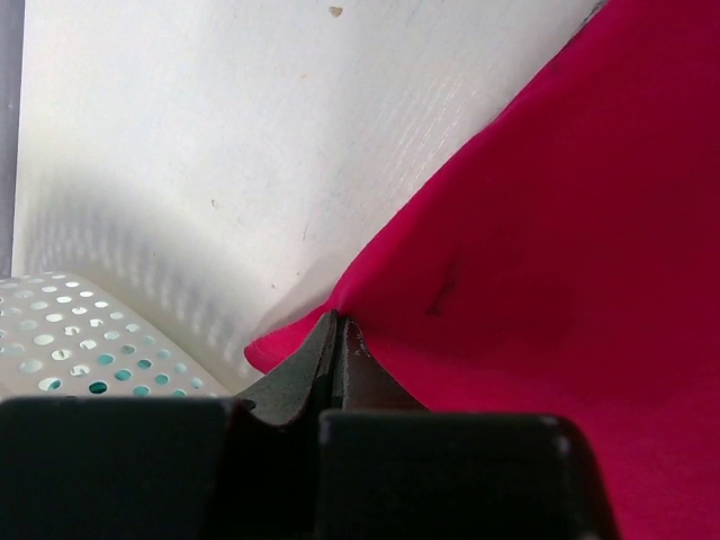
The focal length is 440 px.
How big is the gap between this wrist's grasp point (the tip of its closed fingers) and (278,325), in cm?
5.8

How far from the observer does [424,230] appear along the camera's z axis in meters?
0.13

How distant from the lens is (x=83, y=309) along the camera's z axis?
0.703 ft

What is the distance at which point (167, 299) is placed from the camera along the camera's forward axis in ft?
0.75

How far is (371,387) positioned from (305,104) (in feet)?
0.35

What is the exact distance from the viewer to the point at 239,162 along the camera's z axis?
17.5 centimetres

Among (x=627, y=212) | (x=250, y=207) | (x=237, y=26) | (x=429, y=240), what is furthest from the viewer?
(x=250, y=207)

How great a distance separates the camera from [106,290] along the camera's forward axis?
0.820 feet

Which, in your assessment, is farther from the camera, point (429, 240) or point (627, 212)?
point (429, 240)

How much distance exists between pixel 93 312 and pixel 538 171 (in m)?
0.21

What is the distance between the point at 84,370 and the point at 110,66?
0.429ft

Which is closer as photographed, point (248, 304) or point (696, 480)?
point (696, 480)

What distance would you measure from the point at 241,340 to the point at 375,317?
9.1cm

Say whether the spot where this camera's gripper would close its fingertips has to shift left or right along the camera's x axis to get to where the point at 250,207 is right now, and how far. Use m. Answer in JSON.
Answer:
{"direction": "left", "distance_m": 0.038}

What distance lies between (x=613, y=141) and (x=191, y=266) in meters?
0.18

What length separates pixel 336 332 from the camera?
0.407 feet

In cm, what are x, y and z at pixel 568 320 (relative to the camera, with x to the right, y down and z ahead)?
(6.1, 1.4, 12.8)

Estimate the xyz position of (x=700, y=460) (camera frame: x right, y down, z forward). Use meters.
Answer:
(0.098, 0.054, 0.125)

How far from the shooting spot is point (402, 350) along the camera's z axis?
151 mm

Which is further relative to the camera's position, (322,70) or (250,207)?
(250,207)

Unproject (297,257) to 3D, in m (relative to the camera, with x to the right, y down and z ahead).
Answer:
(-0.025, -0.006, 0.179)

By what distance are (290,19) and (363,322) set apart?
104mm

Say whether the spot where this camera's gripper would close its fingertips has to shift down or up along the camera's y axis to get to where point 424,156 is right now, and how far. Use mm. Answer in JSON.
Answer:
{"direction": "up", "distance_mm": 55}

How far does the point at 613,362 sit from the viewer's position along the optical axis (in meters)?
0.13

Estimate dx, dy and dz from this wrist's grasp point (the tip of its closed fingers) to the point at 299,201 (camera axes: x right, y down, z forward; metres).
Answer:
(-0.017, -0.045, 0.020)

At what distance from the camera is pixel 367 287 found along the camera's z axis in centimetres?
14.5

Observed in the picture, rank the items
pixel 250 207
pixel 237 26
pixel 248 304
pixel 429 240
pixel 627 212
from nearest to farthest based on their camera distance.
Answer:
1. pixel 627 212
2. pixel 429 240
3. pixel 237 26
4. pixel 250 207
5. pixel 248 304
